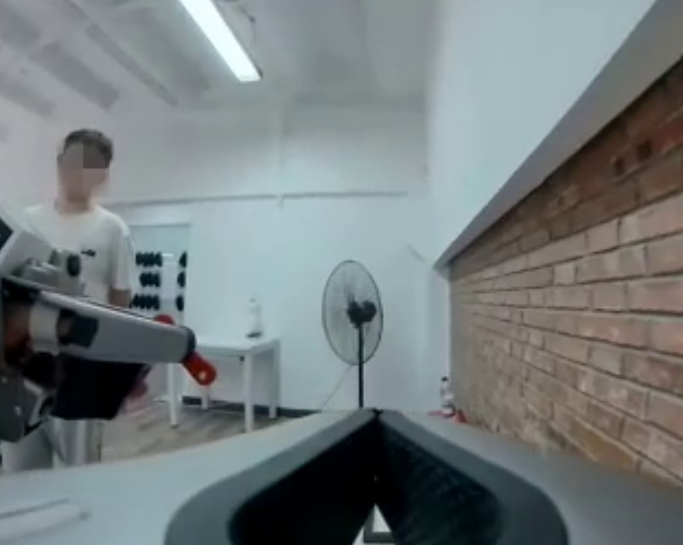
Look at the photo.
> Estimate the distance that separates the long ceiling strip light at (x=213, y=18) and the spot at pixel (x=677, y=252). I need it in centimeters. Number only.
252.1
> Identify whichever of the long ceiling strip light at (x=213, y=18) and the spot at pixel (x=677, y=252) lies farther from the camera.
long ceiling strip light at (x=213, y=18)
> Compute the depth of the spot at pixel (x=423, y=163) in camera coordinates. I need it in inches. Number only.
117.0
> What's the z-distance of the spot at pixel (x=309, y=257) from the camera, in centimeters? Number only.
312.8
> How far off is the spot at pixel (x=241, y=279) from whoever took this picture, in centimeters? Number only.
325.6
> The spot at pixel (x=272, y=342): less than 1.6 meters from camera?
no
